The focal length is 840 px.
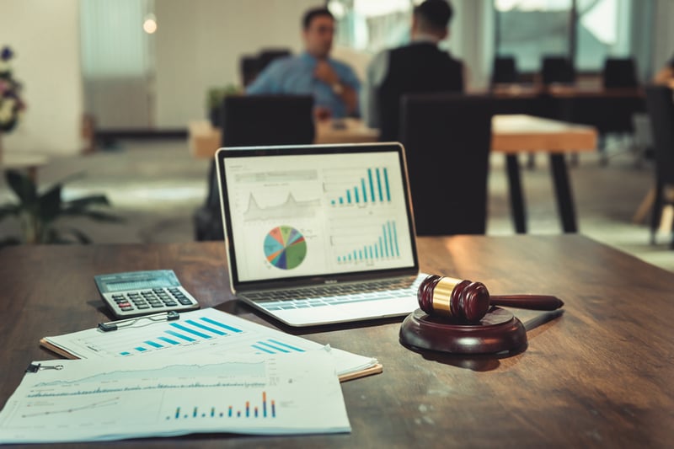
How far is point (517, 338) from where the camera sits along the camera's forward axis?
2.91 ft

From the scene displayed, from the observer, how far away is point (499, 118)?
4.39 metres

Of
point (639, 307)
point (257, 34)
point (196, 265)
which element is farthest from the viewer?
point (257, 34)

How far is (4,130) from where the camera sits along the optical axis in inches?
173

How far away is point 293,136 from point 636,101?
703 centimetres

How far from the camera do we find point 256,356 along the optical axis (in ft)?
2.69

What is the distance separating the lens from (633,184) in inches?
289

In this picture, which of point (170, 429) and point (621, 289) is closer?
point (170, 429)

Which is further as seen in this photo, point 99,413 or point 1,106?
point 1,106

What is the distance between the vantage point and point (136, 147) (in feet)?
35.4

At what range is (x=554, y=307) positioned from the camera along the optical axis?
3.32ft

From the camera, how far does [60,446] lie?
64cm

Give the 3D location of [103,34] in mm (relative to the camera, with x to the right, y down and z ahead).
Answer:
(-3261, -2655, 11766)

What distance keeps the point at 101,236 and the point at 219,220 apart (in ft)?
6.76

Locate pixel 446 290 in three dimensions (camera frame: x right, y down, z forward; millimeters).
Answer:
(116, 69, 892)

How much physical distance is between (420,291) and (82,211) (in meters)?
2.77

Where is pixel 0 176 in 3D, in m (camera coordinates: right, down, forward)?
(-2.98, -0.42, 7.46)

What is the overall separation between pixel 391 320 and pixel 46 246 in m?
0.72

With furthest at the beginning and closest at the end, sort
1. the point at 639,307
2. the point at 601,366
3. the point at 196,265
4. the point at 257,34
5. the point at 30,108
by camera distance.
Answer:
the point at 257,34 → the point at 30,108 → the point at 196,265 → the point at 639,307 → the point at 601,366

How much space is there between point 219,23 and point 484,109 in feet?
30.3

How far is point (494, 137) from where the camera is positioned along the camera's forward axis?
358 centimetres

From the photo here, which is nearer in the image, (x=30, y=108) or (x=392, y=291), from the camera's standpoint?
(x=392, y=291)

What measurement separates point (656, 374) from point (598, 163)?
8.88m
